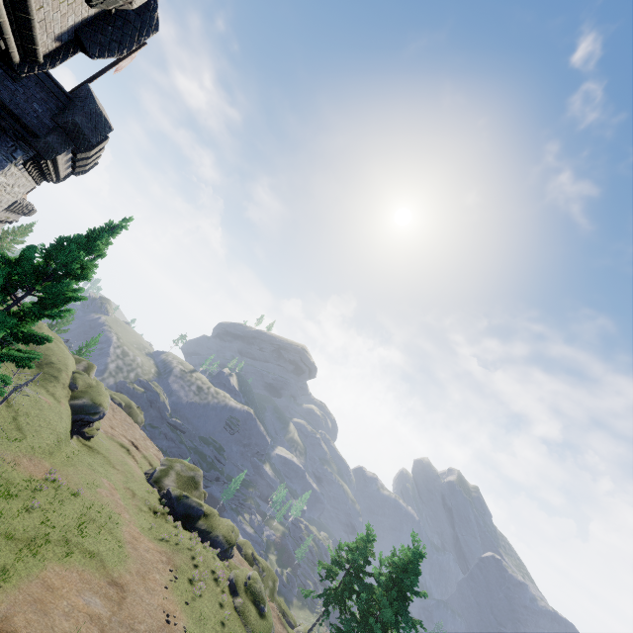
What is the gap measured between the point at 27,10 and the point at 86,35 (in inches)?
78.6

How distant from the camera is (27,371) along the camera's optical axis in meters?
39.6

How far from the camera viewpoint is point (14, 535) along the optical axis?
17.6 metres

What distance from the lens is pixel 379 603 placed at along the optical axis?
24.3 m

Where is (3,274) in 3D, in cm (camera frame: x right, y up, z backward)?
(-1122, 151, -1134)

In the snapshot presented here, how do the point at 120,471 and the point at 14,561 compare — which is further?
the point at 120,471

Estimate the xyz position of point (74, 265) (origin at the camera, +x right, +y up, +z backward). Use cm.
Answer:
(-978, 206, -1280)

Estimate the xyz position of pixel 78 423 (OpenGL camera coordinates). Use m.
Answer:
(-30.60, -13.81, -40.72)

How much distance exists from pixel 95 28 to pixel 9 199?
18333mm

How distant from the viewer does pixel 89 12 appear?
5977 mm

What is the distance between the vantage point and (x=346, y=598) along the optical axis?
2708 cm

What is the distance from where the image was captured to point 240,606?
2617 cm

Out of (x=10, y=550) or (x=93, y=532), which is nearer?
(x=10, y=550)

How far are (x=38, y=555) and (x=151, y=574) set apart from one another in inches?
360

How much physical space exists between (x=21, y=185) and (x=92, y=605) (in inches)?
929

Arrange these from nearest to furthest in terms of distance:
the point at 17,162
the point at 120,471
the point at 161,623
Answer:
the point at 17,162 < the point at 161,623 < the point at 120,471

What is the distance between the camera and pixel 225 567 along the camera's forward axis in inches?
1270

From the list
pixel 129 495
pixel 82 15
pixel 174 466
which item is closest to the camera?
pixel 82 15

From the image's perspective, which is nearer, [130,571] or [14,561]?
[14,561]

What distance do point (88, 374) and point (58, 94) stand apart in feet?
167

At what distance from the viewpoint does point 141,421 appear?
7369 cm

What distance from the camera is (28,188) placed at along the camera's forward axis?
19672mm

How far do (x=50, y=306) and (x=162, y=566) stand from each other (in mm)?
24627
